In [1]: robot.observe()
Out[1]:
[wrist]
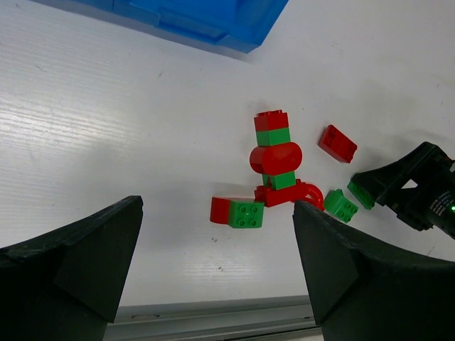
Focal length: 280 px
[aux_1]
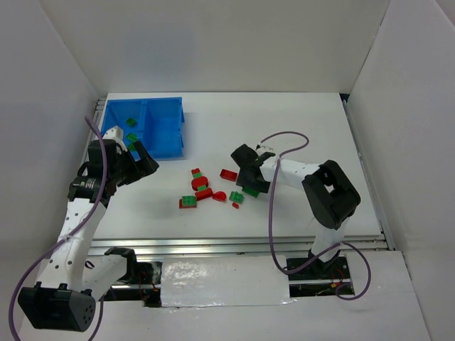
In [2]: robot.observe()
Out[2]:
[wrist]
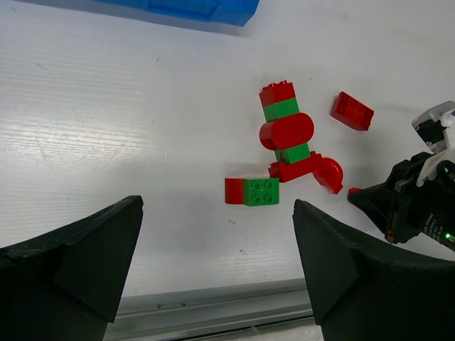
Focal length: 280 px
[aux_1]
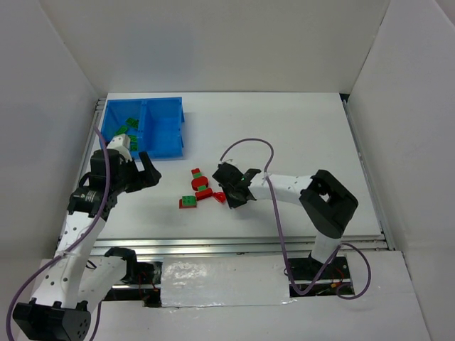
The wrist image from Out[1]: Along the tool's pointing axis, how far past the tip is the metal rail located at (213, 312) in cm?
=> Around 1.2 centimeters forward.
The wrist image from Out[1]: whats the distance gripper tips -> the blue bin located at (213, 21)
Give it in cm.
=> I estimate 21.6 centimeters.
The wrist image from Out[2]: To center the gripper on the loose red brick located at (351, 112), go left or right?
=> The loose red brick located at (351, 112)? right.
